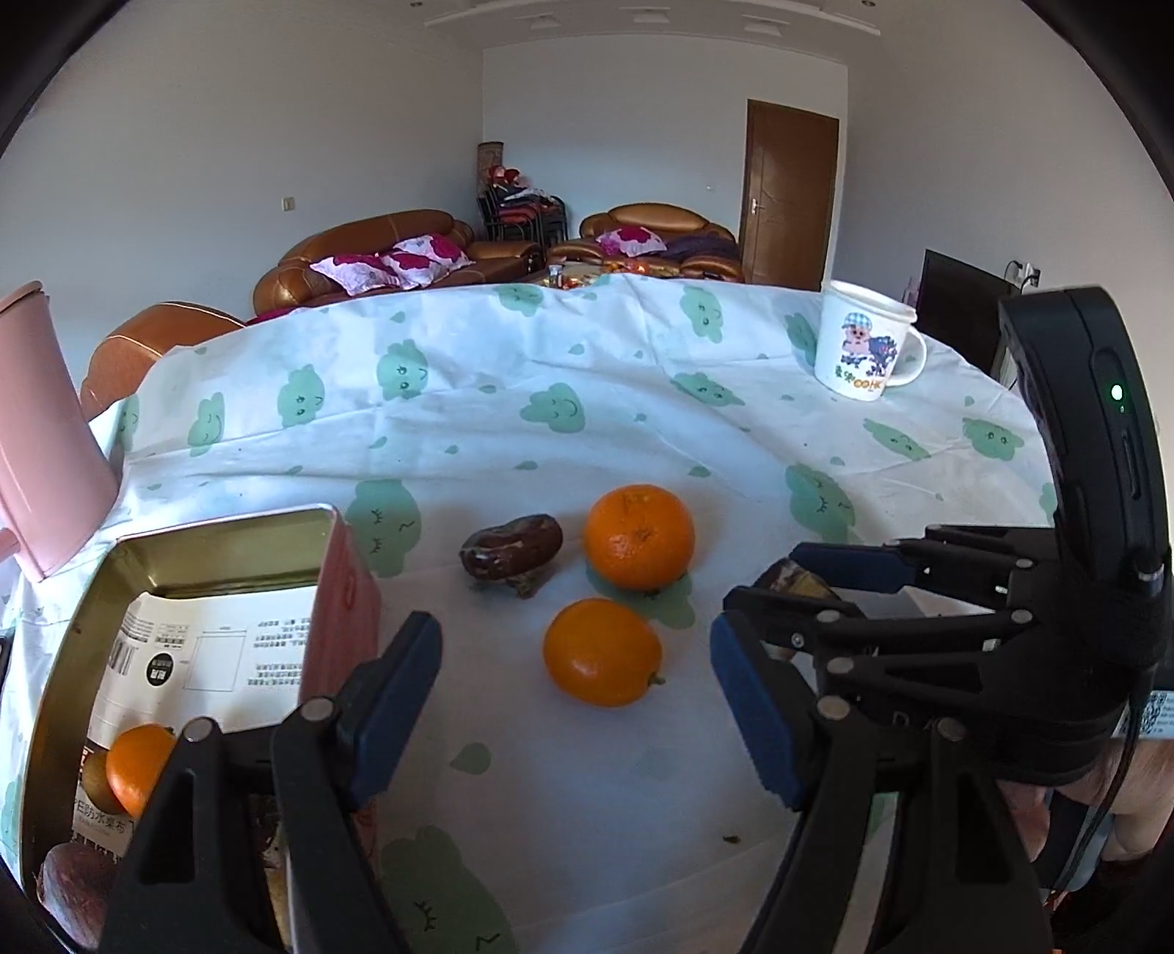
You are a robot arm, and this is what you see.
Moving the center of a region of interest from the white cartoon mug at (866, 353) over to the dark brown wrinkled fruit at (514, 551), is the horizontal move to the left or right?
Left.
Claim one: the dark brown wrinkled fruit at (514, 551) is longer than the white cartoon mug at (866, 353). Claim two: the dark brown wrinkled fruit at (514, 551) is shorter than the white cartoon mug at (866, 353). Which one can be rejected, claim two or claim one?
Claim one.
If a hook dragged the white cartoon mug at (866, 353) horizontally until it reached the nearer side edge of the picture, would it move left or right?
Right.
Two boxes are each made to snugly fit one item, the white cartoon mug at (866, 353) or the dark brown wrinkled fruit at (514, 551). Which box is made for the dark brown wrinkled fruit at (514, 551), the bigger box or the smaller box?
The smaller box.
If detections are sorted by top-left-origin y in descending order, which comes first, the white cartoon mug at (866, 353) or the dark brown wrinkled fruit at (514, 551)?
The dark brown wrinkled fruit.
To retreat from the pink tin at (342, 588), should a gripper at the image's centre head right or left in the picture?
Right.
